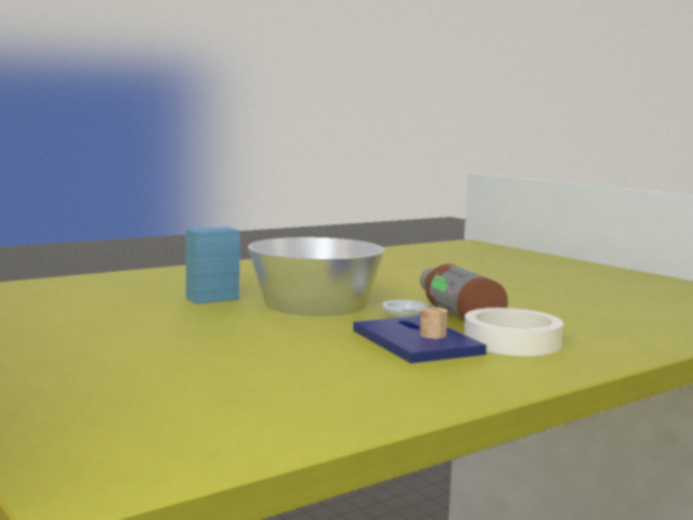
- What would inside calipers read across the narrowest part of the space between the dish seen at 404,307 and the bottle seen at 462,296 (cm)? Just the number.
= 1
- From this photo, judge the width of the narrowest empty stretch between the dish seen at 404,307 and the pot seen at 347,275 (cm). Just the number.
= 2
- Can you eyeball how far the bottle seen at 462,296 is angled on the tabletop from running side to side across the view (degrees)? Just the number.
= 71
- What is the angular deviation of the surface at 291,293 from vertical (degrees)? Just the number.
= 18
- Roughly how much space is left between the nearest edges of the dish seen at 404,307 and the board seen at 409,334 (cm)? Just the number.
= 2
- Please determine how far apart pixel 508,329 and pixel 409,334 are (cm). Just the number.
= 10
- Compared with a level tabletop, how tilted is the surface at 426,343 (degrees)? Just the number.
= 0
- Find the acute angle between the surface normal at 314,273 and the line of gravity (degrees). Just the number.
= 73
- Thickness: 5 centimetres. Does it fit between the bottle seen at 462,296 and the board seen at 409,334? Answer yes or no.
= no
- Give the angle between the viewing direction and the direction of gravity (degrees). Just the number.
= 80
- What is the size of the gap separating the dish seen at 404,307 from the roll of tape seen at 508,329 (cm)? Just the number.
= 7
